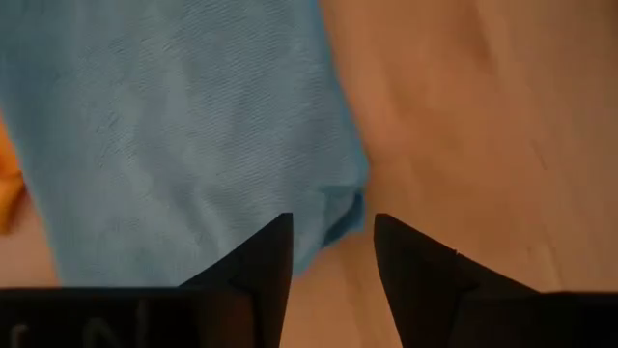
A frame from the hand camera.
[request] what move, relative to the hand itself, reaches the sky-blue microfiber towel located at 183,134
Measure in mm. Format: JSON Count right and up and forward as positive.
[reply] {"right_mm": -84, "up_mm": 17, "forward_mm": 79}
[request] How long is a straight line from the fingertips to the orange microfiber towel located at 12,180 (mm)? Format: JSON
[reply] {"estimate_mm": 219}
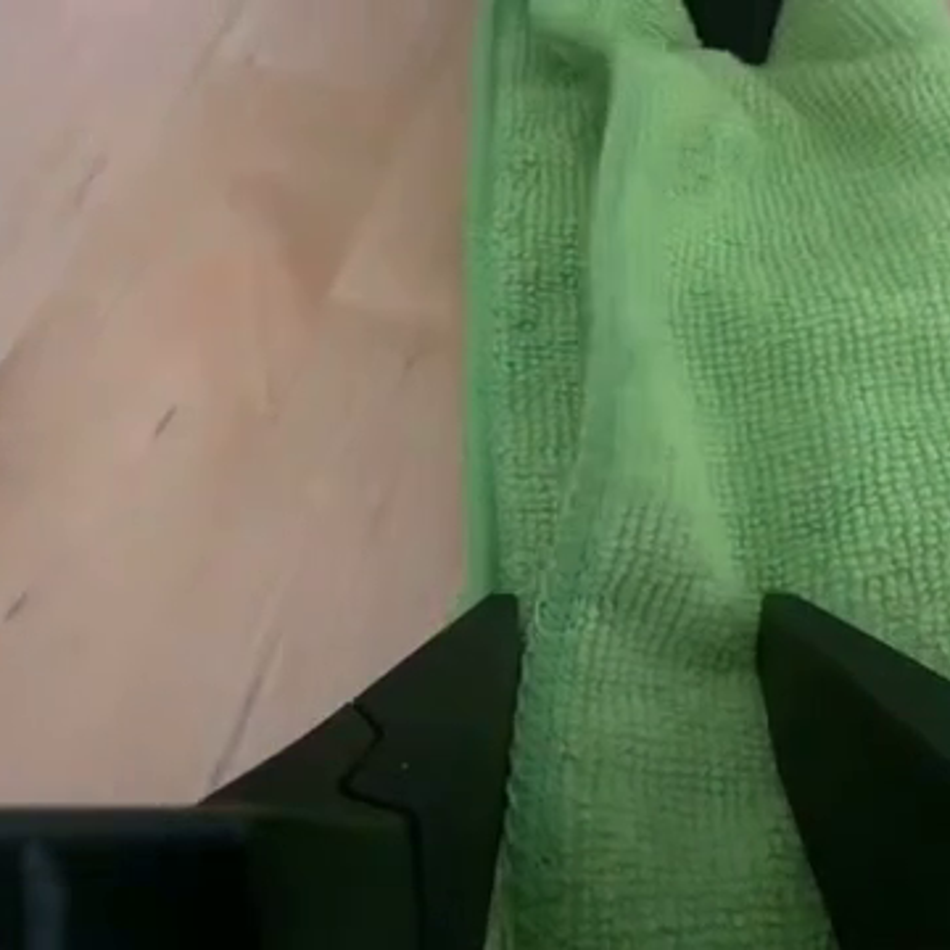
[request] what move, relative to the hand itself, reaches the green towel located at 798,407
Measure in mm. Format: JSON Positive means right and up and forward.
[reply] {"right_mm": 21, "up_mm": 23, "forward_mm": 20}
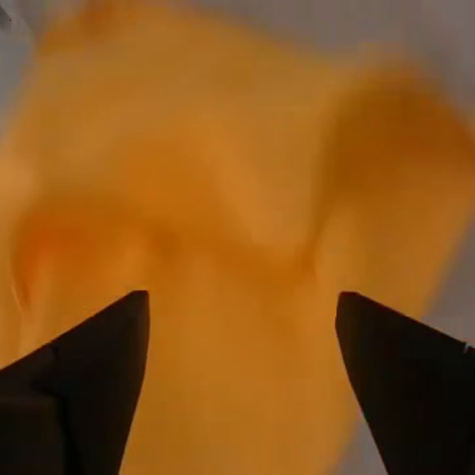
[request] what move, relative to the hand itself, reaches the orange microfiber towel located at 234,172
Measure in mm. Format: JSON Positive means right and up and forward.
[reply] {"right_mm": -2, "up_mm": 22, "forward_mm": 78}
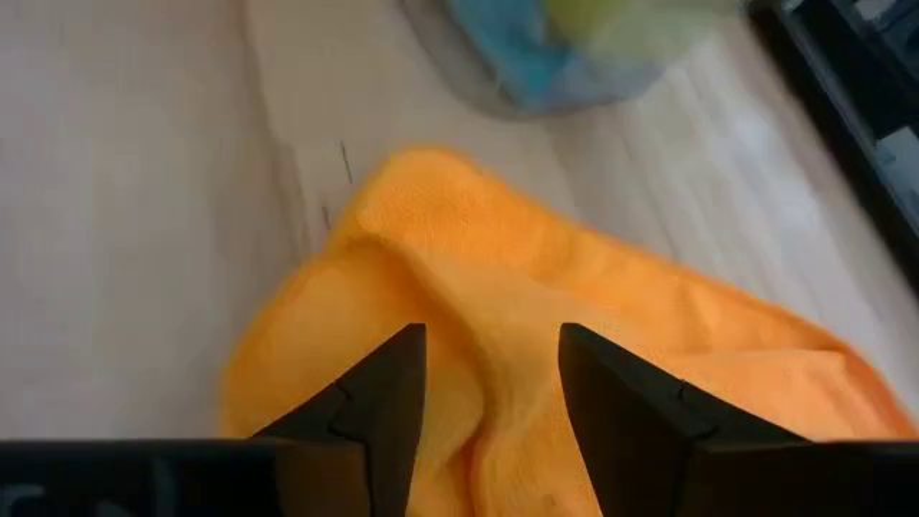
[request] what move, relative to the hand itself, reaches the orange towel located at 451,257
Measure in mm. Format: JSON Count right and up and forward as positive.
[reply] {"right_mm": -12, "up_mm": 6, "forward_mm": 41}
